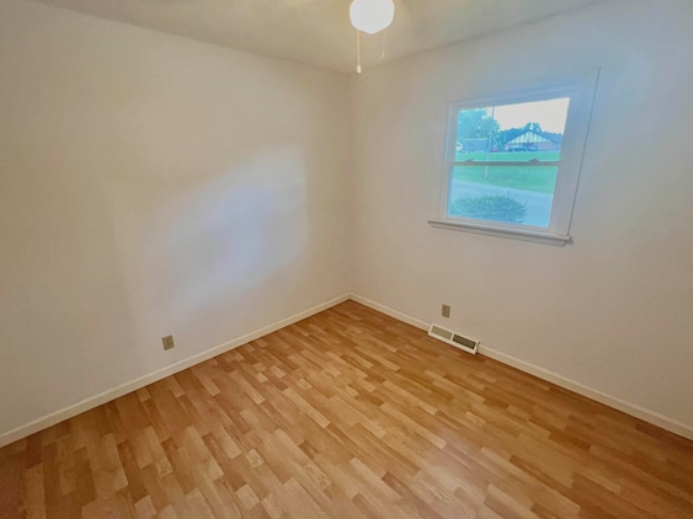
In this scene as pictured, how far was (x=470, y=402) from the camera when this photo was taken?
208 cm

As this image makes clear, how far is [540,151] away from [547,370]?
5.17 ft

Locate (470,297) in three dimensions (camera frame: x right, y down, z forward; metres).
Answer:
(1.05, 0.31, 2.57)

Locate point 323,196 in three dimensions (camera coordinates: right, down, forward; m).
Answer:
(-0.24, -0.65, 3.09)

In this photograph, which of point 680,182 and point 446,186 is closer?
point 680,182

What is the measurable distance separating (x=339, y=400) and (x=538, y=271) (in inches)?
66.1

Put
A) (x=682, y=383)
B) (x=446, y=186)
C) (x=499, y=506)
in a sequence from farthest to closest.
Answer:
(x=446, y=186) → (x=682, y=383) → (x=499, y=506)

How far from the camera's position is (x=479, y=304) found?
2.53m

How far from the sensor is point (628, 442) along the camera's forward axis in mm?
1773

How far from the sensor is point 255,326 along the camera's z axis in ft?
9.39

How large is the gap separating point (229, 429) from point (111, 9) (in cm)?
249

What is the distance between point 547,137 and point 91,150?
2.84 m

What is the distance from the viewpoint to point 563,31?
5.83 ft

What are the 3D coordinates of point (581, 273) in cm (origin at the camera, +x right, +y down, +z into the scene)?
(154, 9, 198)

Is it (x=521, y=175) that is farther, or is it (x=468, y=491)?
(x=521, y=175)

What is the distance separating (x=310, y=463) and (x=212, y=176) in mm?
2032

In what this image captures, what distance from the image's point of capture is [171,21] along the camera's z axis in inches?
70.2

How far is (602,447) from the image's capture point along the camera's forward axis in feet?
5.74

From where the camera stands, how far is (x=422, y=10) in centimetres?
168

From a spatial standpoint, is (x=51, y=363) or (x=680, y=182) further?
(x=51, y=363)

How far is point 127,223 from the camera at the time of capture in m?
2.01

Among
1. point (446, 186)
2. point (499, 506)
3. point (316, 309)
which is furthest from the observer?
point (316, 309)

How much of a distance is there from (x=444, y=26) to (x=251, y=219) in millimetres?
1968
